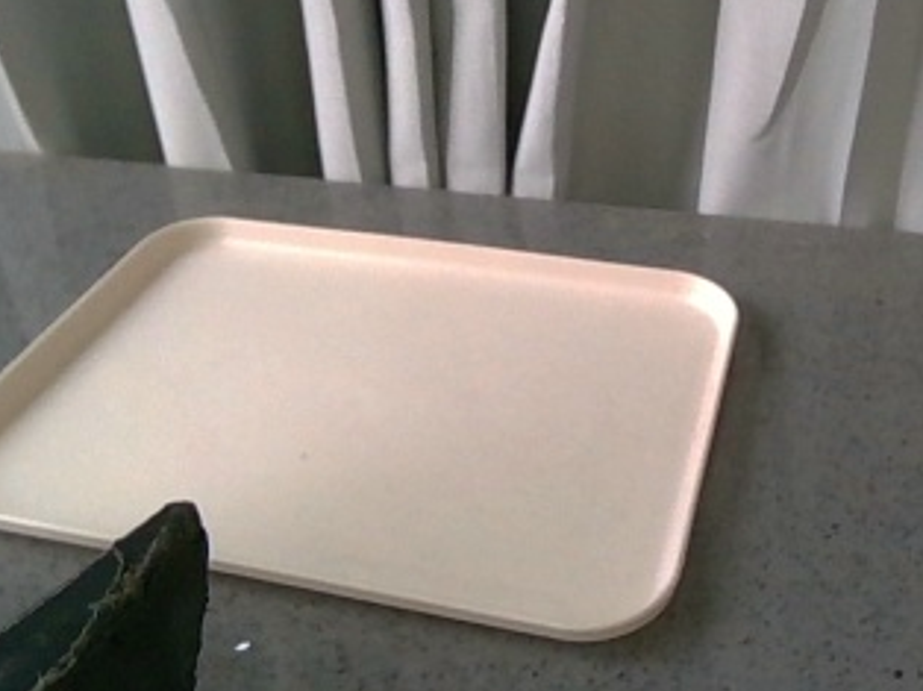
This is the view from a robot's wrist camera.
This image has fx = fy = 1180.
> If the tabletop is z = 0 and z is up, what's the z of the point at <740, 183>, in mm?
24 millimetres
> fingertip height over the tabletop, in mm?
240 millimetres
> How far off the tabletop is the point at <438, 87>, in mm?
61 millimetres
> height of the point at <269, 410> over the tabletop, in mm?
0 millimetres
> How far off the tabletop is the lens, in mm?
312 millimetres
